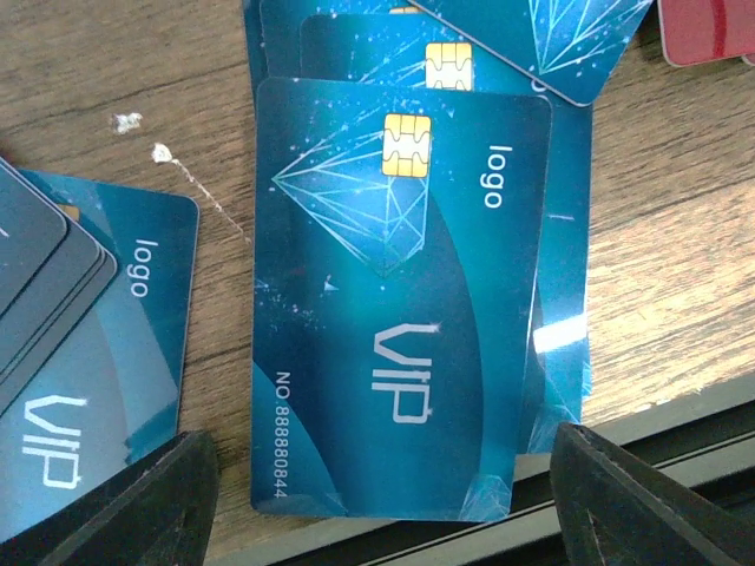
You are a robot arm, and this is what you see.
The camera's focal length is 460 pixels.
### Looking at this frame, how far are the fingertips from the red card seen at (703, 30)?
10.1 cm

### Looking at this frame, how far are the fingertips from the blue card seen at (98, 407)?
6.0 cm

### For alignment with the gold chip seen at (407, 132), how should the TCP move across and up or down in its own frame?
right: 0.4 cm, up: 6.2 cm

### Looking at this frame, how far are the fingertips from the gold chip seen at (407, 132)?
6.4 cm

